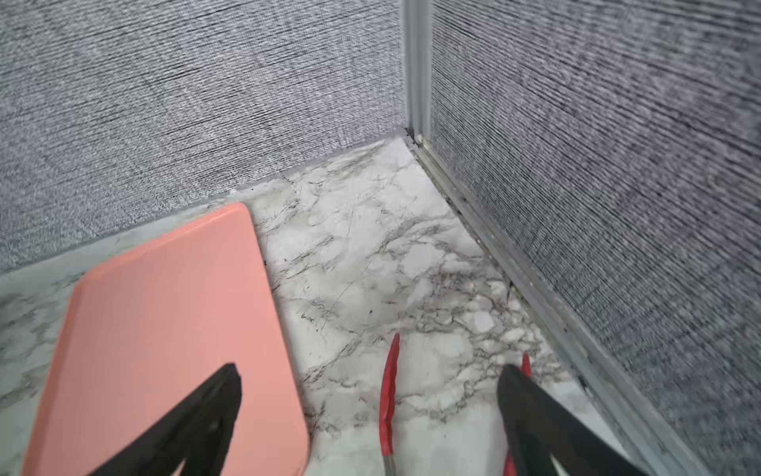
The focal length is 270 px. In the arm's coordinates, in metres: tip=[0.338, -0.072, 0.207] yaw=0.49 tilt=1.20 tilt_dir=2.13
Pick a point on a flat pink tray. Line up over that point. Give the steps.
Flat pink tray: pixel (173, 330)
Going straight down, the gripper lands at: (402, 441)
Gap right in the image ≈ -0.278 m
Gap up in the image ≈ 0.111 m
Image right, in the arm's axes = (cos(yaw), sin(yaw)) = (cos(0.49), sin(0.49)) = (0.882, 0.471)
Image up, in the arm's axes = (-sin(yaw), cos(yaw)) = (-0.471, 0.882)
Move = gap right · image right + gap up · image up = -0.278 · (0.882, 0.471) + 0.111 · (-0.471, 0.882) = (-0.297, -0.033) m
Goal = tip + move = (0.338, -0.072) + (-0.297, -0.033) = (0.041, -0.105) m
Distance to move = √((-0.297)² + (-0.033)²) = 0.299 m
Lined up before moving (within 0.02 m)? 0.299 ≥ 0.02, so no
